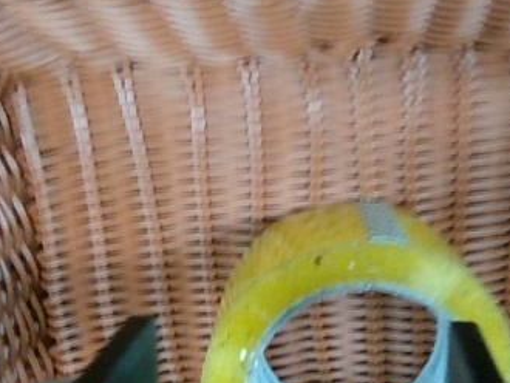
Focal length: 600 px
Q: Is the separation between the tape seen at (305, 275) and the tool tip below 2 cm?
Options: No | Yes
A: No
